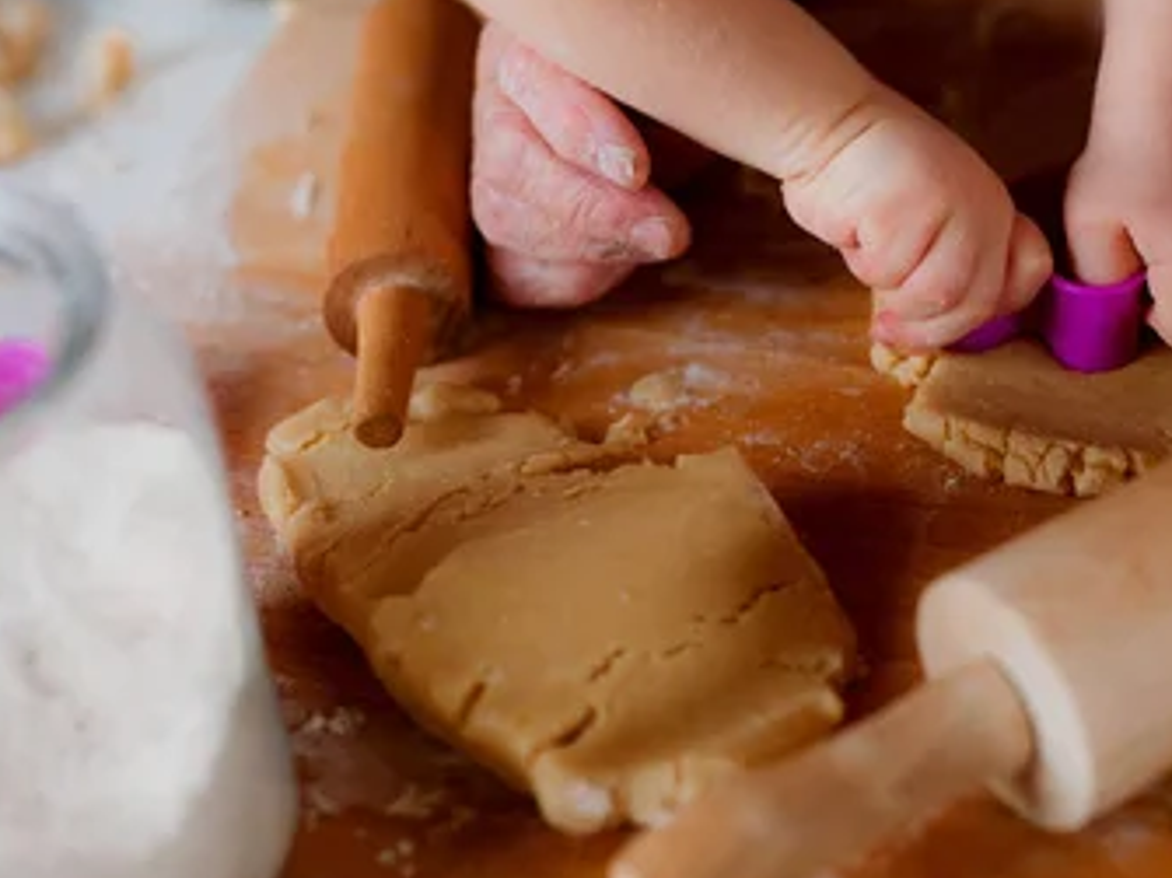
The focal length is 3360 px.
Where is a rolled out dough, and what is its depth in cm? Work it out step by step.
Position in the image: (561, 603)
Edges: (260, 477), (841, 715)
Apparent size = √((841 − 260)² + (715 − 477)²) = 628 px
Real size ≈ 15.0 cm
Distance from the camera = focal length × real size ÷ apparent size = 3360 × 15.0 ÷ 628 = 80.3 cm
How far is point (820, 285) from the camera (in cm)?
94.7
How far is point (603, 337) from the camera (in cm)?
93.3
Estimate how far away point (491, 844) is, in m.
0.773
